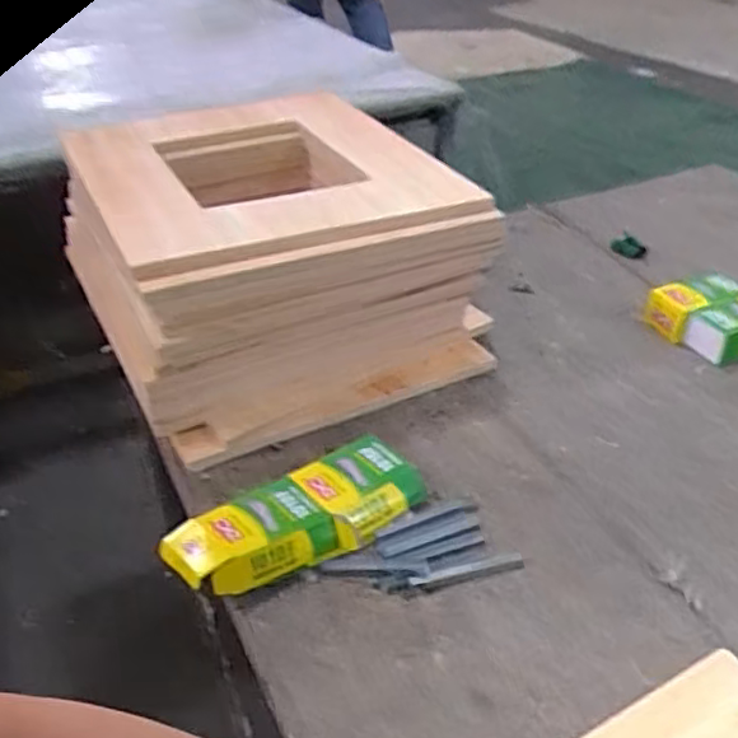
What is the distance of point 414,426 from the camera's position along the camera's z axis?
91.2 centimetres

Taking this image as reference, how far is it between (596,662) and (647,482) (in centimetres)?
24.0

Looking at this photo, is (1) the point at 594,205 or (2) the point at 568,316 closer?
(2) the point at 568,316

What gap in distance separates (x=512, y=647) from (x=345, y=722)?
0.510ft

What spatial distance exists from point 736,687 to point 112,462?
1344mm

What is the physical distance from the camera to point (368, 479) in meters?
0.801

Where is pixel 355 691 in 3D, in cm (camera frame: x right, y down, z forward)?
(-1.1, 26.2, 64.1)

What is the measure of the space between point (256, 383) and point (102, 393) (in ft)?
3.315

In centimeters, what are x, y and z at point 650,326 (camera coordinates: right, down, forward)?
(37.3, -5.6, 104.5)

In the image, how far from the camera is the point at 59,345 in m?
1.707

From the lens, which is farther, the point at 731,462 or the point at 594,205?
the point at 594,205

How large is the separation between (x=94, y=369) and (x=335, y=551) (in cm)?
118.0

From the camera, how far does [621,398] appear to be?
37.96 inches

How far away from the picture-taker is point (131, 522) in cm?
157.2

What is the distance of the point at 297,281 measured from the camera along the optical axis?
798 mm

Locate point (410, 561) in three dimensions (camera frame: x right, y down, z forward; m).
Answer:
(0.039, 0.180, 0.737)

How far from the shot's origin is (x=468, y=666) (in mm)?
659

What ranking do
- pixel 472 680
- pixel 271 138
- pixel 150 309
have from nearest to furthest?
pixel 472 680 < pixel 150 309 < pixel 271 138

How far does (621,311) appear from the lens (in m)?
1.111

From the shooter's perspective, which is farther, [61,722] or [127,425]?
[127,425]

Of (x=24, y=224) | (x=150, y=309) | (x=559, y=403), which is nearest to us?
(x=150, y=309)

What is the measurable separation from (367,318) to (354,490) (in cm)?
21.0

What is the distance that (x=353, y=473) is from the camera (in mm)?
804
